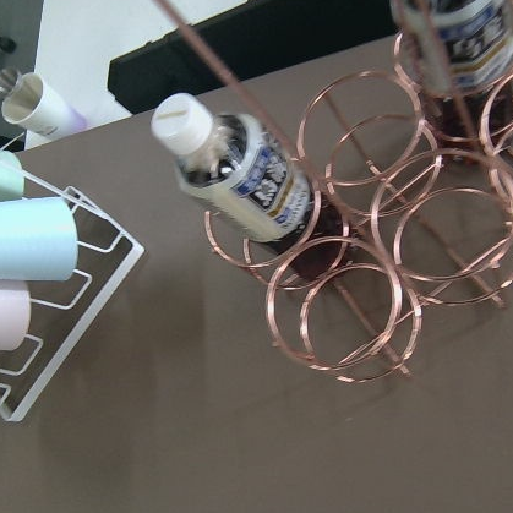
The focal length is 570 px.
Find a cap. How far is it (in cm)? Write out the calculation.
Pixel: (181, 124)
Edge pixels: (161, 102), (203, 144)
Apparent size = √((203 - 161)² + (144 - 102)²) = 59 px
Physical size ≈ 3.2 cm
Distance = focal length × physical size / apparent size = 570 × 3.2 / 59 = 30.9 cm
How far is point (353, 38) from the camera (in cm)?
58.3
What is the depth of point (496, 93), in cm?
34.9
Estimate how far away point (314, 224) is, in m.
0.392
